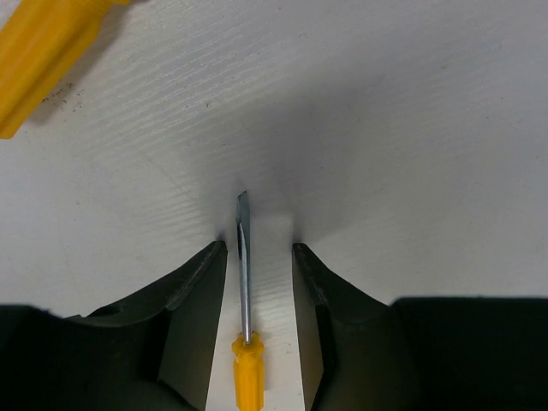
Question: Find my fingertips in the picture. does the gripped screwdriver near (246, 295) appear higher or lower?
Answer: lower

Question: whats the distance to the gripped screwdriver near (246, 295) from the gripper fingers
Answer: 3.2 cm

